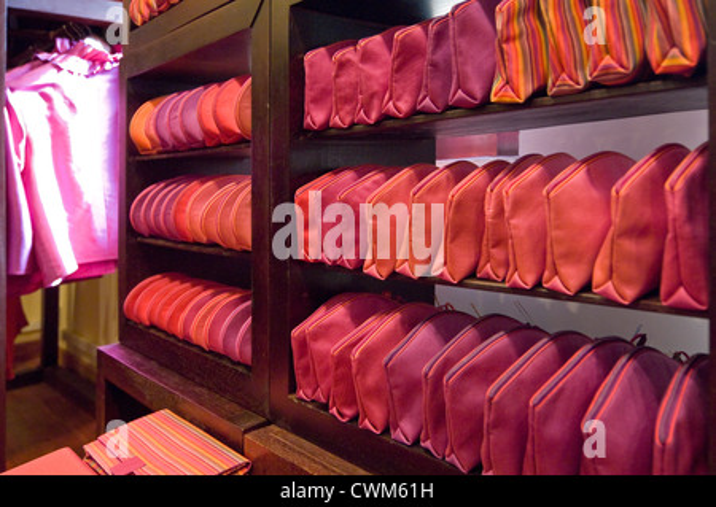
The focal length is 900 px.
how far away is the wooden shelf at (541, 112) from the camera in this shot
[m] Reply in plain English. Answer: The wooden shelf at (541, 112) sits 1.158 m from the camera.
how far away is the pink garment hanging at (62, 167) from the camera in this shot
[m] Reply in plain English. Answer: The pink garment hanging at (62, 167) sits 1.954 m from the camera.
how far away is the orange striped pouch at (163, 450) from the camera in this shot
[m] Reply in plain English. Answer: The orange striped pouch at (163, 450) sits 1.416 m from the camera.
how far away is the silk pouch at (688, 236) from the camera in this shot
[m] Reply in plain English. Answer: The silk pouch at (688, 236) sits 0.989 m from the camera.
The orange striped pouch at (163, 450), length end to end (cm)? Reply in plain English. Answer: The object referred to as the orange striped pouch at (163, 450) is roughly 26.3 cm long.
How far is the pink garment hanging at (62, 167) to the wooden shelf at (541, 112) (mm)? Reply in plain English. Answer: A string stretched from the pink garment hanging at (62, 167) to the wooden shelf at (541, 112) would measure 1187 mm.
